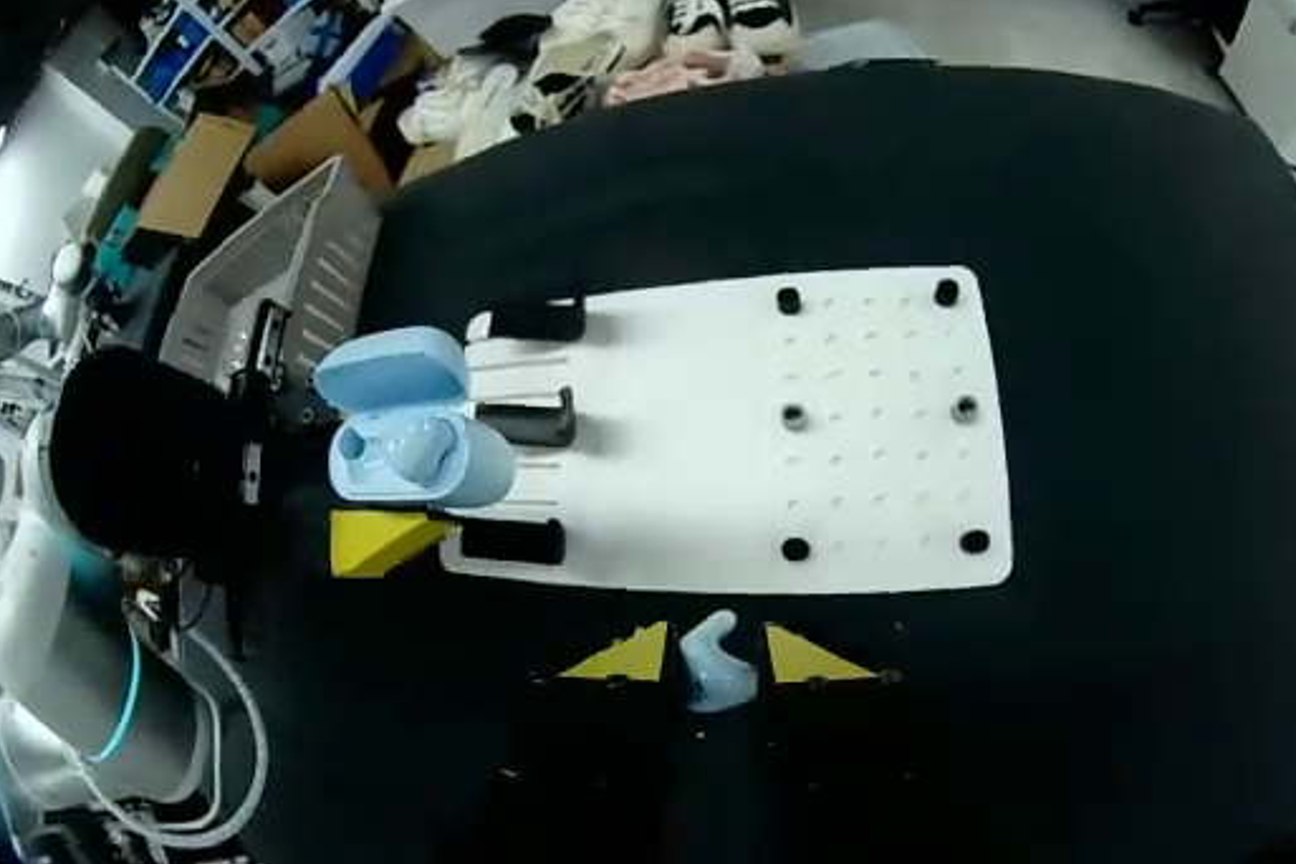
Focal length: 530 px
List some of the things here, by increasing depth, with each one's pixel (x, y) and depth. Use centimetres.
white perforated board: [804, 433]; 24.7 cm
cardboard box: [435, 157]; 77.0 cm

